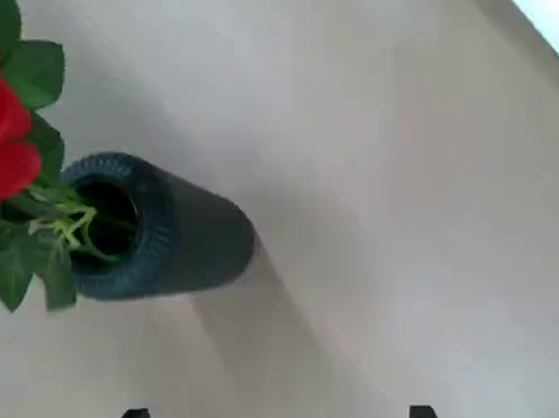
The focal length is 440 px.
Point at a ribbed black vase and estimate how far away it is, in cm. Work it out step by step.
Position in the image: (189, 242)
Edge pixels: (154, 166), (168, 292)
Span in the image = √((168 − 154)² + (292 − 166)²) = 127 px
Physical span ≈ 9.3 cm
Distance from the camera = focal length × physical span / span in the image = 440 × 9.3 / 127 = 32.2 cm
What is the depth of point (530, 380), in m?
0.42
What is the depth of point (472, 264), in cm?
42.7
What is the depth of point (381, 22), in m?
0.45
